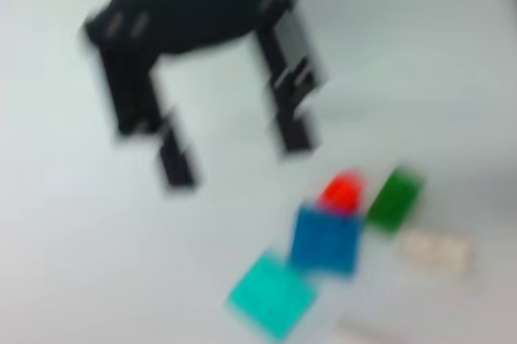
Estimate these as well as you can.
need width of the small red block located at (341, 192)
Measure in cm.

Roughly 1.8 centimeters

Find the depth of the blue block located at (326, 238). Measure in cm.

Roughly 38.4 centimeters

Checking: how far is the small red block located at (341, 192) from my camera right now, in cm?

Roughly 39.5 centimeters

